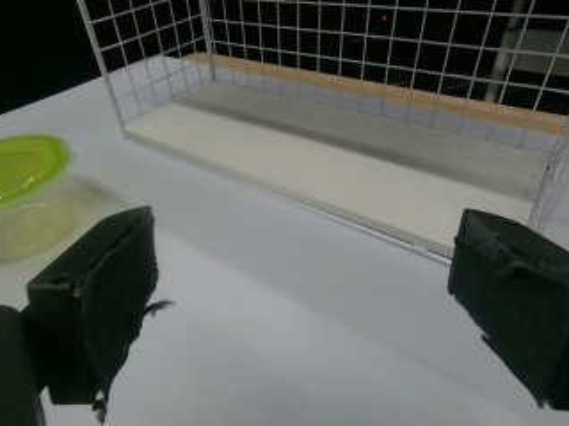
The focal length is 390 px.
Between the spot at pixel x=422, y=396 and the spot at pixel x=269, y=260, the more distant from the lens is the spot at pixel x=269, y=260.
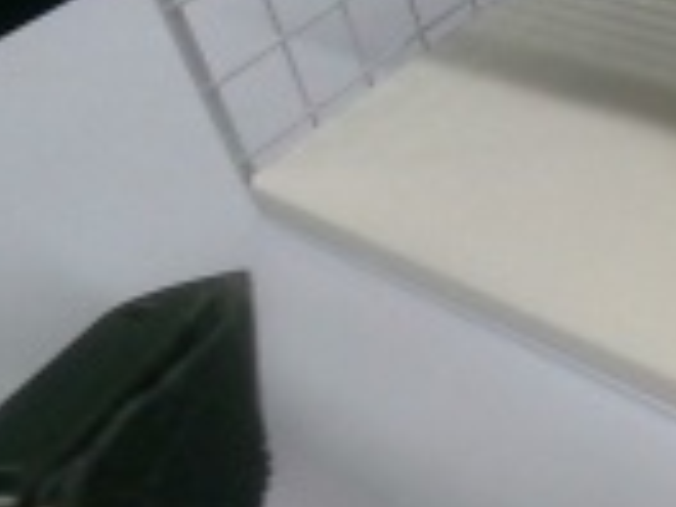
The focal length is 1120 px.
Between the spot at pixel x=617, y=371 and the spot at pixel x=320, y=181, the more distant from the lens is the spot at pixel x=320, y=181.
